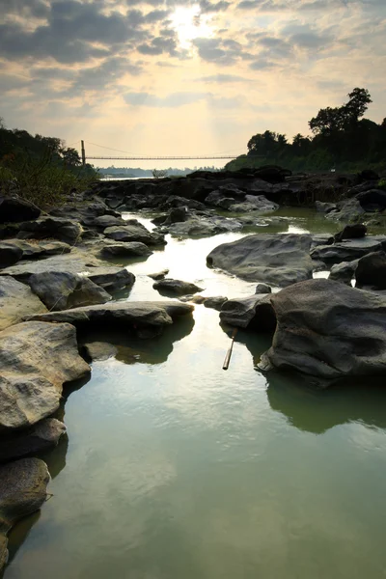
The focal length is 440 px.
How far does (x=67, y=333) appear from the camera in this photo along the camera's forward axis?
2.81 m

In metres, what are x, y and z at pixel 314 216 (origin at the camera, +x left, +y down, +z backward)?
(-3.60, -2.17, -13.12)

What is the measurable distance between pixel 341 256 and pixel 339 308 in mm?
3543

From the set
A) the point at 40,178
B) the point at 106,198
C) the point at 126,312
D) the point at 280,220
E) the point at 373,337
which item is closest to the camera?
the point at 373,337

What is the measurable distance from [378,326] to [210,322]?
140cm

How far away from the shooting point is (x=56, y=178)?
10602 mm

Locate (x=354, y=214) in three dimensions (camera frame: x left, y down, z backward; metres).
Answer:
(-4.35, -2.01, -11.88)

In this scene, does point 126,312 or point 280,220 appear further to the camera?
point 280,220

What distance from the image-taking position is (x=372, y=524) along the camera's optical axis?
1.59 metres

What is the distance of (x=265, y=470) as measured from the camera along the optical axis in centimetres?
187

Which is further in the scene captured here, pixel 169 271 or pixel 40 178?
pixel 40 178

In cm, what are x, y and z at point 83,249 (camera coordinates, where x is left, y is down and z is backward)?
(168, -62, -678)

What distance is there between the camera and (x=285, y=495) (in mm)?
1729

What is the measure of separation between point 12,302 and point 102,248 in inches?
126

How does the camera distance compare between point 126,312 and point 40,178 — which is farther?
point 40,178

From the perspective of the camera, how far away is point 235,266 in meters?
5.64

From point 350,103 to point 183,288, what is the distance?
38.4 m

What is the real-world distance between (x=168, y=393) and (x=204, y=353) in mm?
631

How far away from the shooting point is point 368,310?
9.21ft

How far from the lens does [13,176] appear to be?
366 inches

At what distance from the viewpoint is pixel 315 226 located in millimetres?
10672

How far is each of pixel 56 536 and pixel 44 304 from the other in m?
2.59

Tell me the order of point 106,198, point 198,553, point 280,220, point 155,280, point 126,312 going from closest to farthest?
1. point 198,553
2. point 126,312
3. point 155,280
4. point 280,220
5. point 106,198
